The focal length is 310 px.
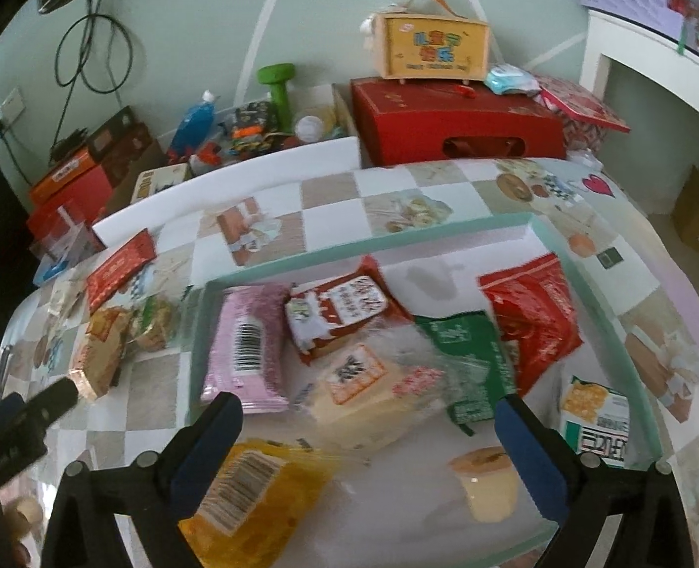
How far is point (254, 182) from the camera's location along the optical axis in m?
0.345

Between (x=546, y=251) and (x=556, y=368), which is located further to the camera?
(x=546, y=251)

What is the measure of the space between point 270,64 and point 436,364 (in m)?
0.610

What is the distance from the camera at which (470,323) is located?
0.177 m

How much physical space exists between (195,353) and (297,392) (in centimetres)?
7.9

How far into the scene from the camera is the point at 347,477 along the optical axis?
15.2 centimetres

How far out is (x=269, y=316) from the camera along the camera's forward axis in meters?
0.197

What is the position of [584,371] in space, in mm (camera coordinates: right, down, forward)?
(168, 60, 164)

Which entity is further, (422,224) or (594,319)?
(422,224)

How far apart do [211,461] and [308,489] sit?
7.2 cm

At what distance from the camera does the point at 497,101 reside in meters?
0.395

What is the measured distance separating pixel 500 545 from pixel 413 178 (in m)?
0.334

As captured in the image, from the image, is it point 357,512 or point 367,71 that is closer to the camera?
point 357,512

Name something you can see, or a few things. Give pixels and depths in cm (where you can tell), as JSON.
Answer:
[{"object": "yellow bag", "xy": [257, 491], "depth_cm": 11.3}, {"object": "pink pack", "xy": [252, 348], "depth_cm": 17.3}, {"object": "clear cracker pack", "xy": [375, 392]}, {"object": "green pack", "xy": [469, 353], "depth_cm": 16.4}, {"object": "pudding cup", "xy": [489, 481], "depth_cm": 11.4}, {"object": "red-white pack", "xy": [341, 313], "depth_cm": 19.5}]

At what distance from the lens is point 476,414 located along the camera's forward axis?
0.140 m

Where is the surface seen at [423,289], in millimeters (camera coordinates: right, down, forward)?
(57, 4, 227)

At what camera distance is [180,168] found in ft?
1.403

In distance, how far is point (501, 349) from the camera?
0.163 m
